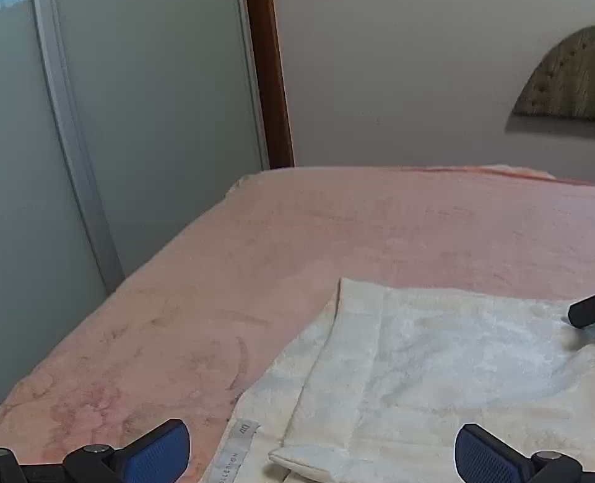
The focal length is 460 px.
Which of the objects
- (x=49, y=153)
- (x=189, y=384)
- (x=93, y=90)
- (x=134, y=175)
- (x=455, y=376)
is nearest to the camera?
(x=455, y=376)

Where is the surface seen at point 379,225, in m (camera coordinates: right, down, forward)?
(0.086, -0.017, 0.483)

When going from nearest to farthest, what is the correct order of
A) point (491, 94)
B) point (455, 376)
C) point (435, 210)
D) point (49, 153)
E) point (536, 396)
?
1. point (536, 396)
2. point (455, 376)
3. point (435, 210)
4. point (49, 153)
5. point (491, 94)

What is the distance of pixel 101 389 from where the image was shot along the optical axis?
29.8cm

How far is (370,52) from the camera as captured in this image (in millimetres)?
1367

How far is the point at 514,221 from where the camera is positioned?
1.527 feet

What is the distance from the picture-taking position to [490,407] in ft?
0.741

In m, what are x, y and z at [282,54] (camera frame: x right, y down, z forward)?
(-0.058, -0.629, 1.470)

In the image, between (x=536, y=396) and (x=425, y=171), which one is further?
(x=425, y=171)

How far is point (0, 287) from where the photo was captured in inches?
25.01

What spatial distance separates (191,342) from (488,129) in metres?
1.254

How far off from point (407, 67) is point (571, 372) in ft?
4.181

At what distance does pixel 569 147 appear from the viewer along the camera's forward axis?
1.216 metres

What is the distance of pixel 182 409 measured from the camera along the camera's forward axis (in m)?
0.276

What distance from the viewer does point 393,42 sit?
52.13 inches

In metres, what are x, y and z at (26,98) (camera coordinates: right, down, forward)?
(-0.456, -0.260, 0.665)

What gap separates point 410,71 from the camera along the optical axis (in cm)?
134.4

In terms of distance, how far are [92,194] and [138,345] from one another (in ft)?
1.912

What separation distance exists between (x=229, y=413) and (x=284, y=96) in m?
1.387

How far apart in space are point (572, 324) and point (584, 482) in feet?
0.829

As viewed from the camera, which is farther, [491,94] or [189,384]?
[491,94]

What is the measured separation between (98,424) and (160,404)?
0.045 m

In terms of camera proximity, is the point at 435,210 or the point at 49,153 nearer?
the point at 435,210
